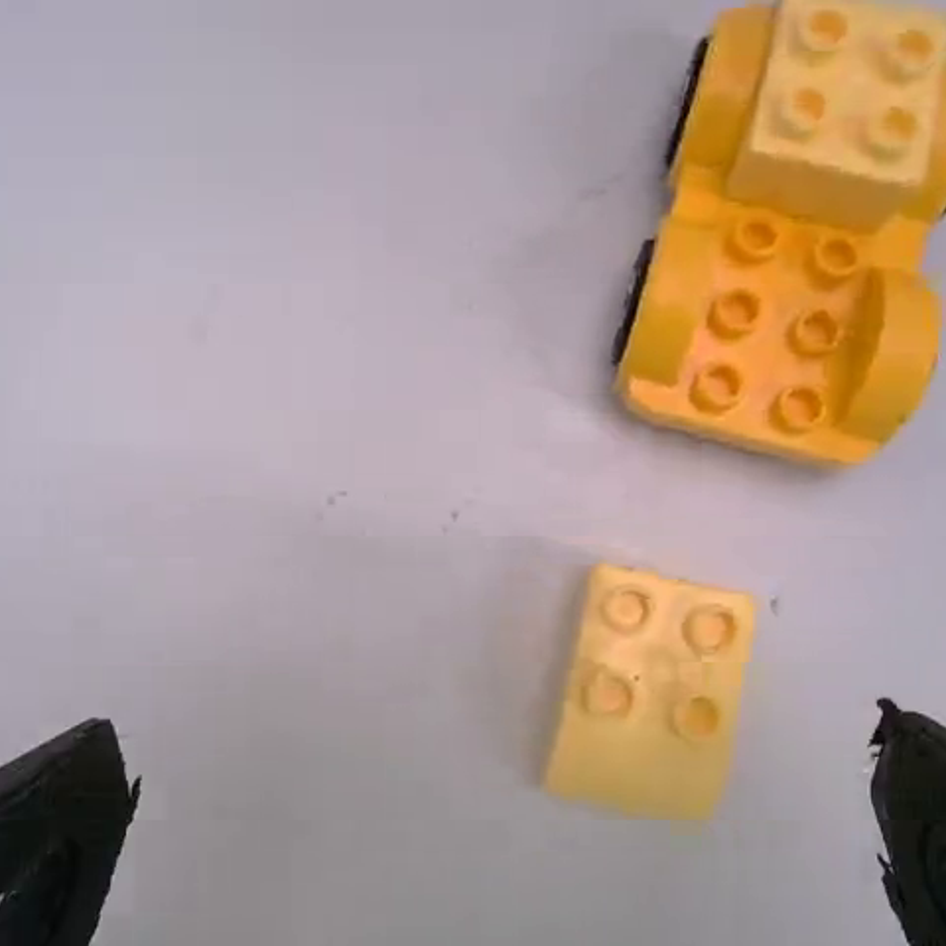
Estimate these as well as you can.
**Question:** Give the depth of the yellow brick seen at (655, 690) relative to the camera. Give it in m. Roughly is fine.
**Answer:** Somewhere near 0.14 m.

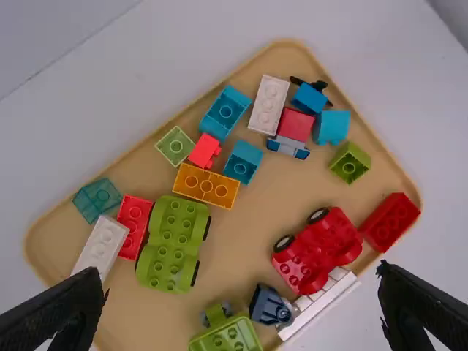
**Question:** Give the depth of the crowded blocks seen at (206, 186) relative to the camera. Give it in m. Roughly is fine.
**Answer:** Somewhere near 0.30 m.

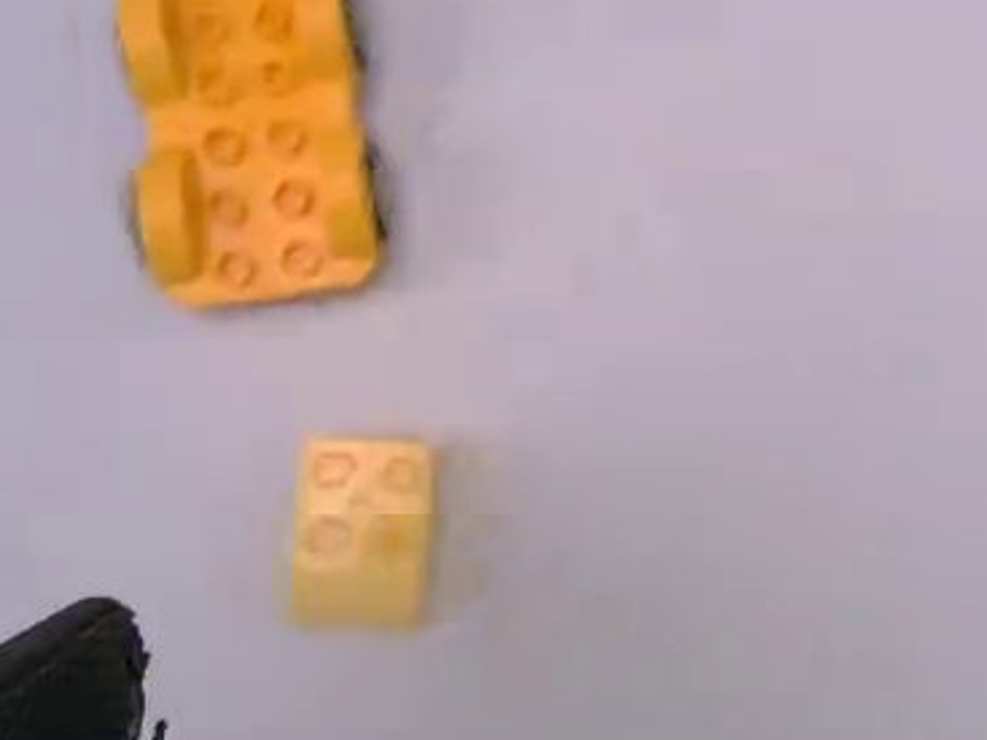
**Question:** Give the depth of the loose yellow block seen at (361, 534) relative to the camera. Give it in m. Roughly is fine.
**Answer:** Somewhere near 0.25 m.

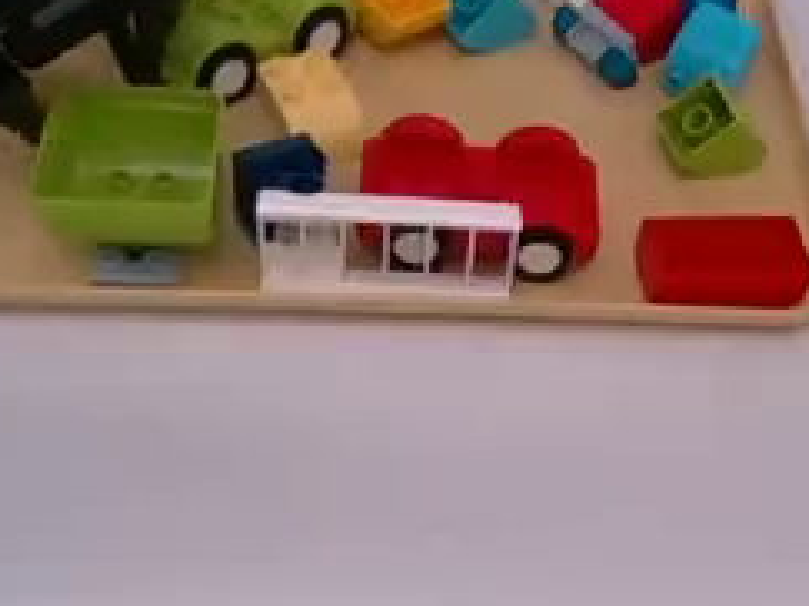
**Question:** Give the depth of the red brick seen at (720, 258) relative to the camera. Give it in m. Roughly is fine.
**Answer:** Somewhere near 0.51 m.

